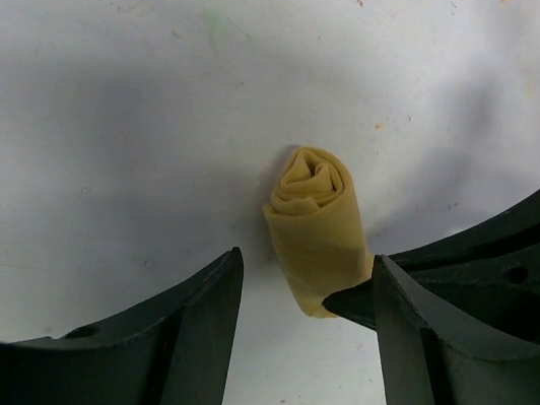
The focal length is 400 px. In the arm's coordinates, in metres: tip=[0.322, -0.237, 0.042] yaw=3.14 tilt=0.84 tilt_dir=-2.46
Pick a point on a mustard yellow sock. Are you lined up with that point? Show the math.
Mustard yellow sock: pixel (312, 216)
Going straight down, the gripper lands at: (285, 248)
Error right in the image: about 0.000 m
Error up in the image: about 0.019 m
Image right, in the arm's axes = (cos(yaw), sin(yaw)) = (cos(3.14), sin(3.14)) = (-1.000, 0.002)
Image up, in the arm's axes = (-sin(yaw), cos(yaw)) = (-0.002, -1.000)
Move = error right * image right + error up * image up = 0.000 * (-1.000, 0.002) + 0.019 * (-0.002, -1.000) = (0.000, -0.019) m
Target = tip + move = (0.322, -0.237) + (0.000, -0.019) = (0.322, -0.256) m
Distance to move = sqrt(0.000^2 + (-0.019)^2) = 0.019 m
Lined up (within 0.02 m)? 0.019 < 0.02, so yes
